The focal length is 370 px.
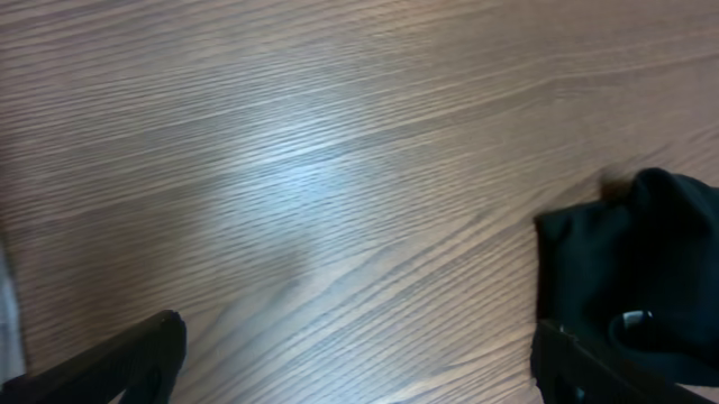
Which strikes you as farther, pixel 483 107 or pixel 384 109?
pixel 483 107

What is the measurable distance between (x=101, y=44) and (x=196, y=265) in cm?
16.3

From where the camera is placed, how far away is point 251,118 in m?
0.273

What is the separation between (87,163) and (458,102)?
0.961 ft

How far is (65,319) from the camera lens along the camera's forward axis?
0.766 ft

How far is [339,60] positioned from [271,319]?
0.693ft

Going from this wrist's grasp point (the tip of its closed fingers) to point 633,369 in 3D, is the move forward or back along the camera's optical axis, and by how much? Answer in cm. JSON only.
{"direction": "back", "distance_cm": 3.0}

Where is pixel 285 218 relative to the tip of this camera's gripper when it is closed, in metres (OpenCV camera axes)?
(-0.056, -0.022, 0.185)

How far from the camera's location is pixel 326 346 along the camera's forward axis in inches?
11.35

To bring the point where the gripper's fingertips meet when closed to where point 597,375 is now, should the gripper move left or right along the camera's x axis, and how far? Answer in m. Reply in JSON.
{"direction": "right", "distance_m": 0.047}

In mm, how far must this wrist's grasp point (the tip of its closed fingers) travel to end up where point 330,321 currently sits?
205

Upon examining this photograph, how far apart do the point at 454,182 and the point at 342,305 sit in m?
0.146

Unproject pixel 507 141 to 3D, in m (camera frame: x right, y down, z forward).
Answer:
(0.140, -0.058, 0.347)

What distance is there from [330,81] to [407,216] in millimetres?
128

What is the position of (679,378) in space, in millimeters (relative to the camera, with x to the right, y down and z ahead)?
(271, 150, 308)

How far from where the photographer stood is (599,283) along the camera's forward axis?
1.074 ft

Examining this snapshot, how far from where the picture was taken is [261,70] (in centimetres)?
27.6

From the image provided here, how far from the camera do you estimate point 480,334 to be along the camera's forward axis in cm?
33.4

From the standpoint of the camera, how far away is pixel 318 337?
0.940ft

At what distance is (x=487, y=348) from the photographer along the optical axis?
1.104 feet

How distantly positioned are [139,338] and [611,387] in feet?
0.307

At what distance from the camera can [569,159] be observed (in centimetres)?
37.2

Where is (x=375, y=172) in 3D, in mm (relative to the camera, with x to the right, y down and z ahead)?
(12, -25, 304)

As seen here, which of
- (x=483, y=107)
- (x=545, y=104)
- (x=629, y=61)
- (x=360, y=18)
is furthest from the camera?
(x=629, y=61)

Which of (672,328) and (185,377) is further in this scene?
(672,328)

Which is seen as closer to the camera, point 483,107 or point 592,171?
point 483,107

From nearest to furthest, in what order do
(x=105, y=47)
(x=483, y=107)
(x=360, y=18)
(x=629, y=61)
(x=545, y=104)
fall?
1. (x=105, y=47)
2. (x=360, y=18)
3. (x=483, y=107)
4. (x=545, y=104)
5. (x=629, y=61)
